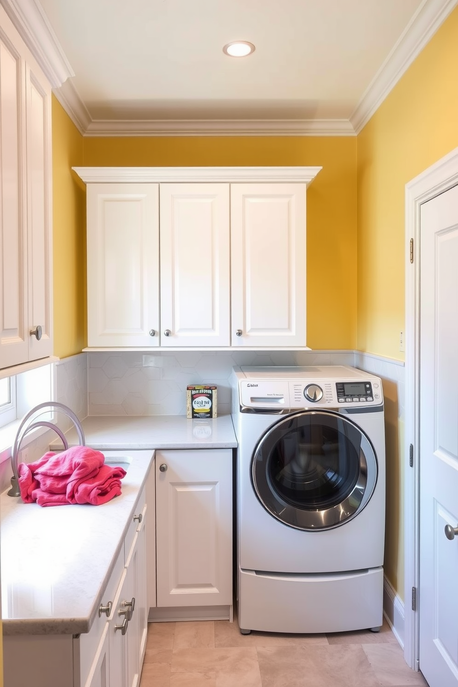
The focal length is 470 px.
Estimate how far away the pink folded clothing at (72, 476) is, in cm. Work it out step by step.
Edges: (18, 477), (126, 474)
True size ≈ 36.9 cm
Apparent size = √((126 - 18)² + (477 - 474)²) = 108 px
Distance = focal length × true size / apparent size = 470 × 36.9 / 108 = 160.6 cm
